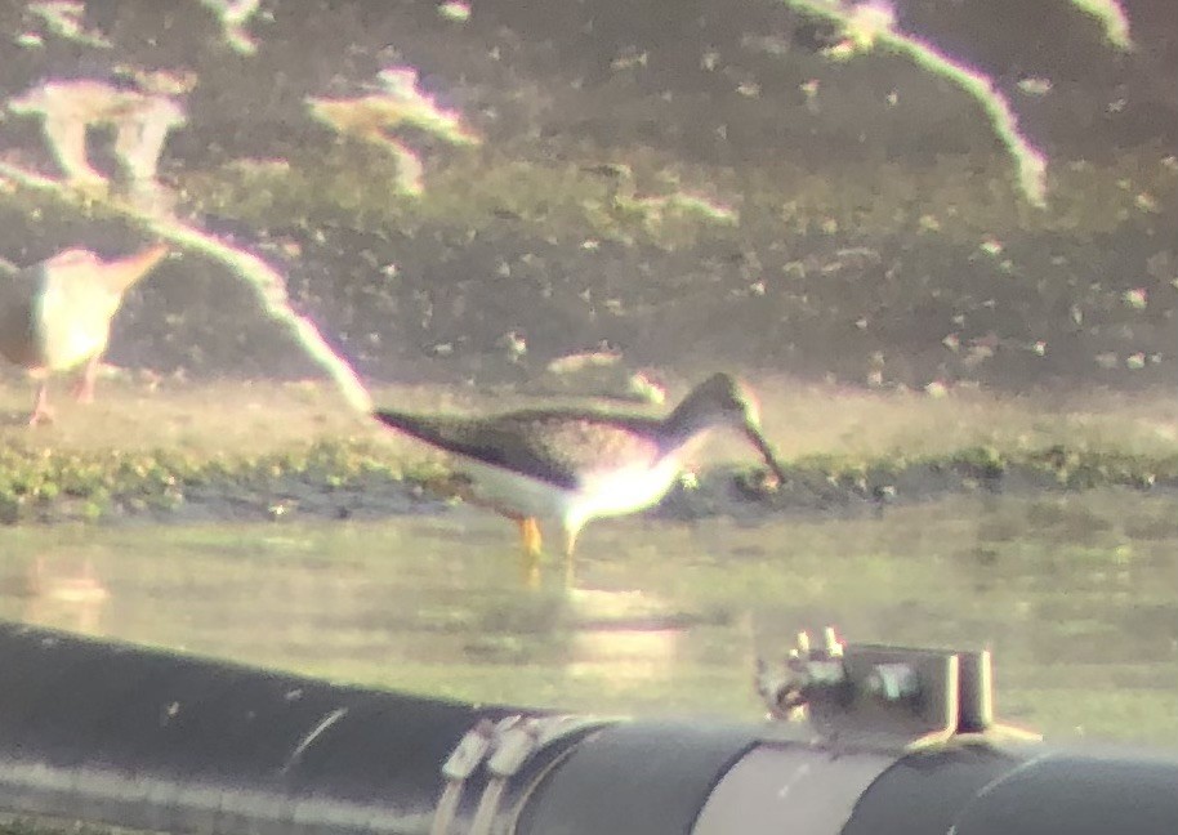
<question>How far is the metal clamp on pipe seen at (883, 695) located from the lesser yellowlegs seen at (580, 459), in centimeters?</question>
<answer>48.7</answer>
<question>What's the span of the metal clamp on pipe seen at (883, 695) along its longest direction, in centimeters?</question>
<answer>12.7</answer>
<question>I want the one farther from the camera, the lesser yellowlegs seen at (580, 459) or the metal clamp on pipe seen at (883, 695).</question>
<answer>lesser yellowlegs</answer>
